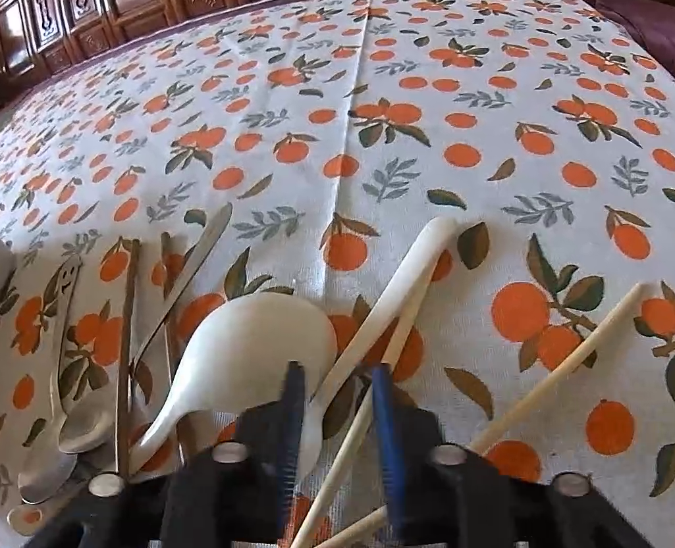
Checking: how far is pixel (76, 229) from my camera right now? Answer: 24.7 cm.
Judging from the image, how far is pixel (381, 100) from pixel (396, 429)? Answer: 23.4 cm.
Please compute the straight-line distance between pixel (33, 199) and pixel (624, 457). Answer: 45.2 cm.
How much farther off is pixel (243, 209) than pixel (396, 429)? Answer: 12.9 cm.
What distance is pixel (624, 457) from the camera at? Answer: 10.6 cm.
